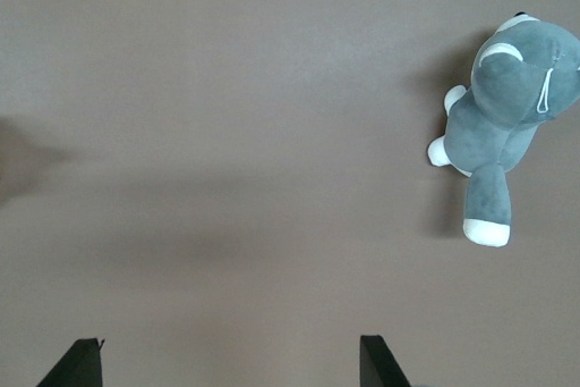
**Question:** Figure out the distance from the fingertips to the toy seen at (532, 68). Give it in metres.
**Answer:** 0.449

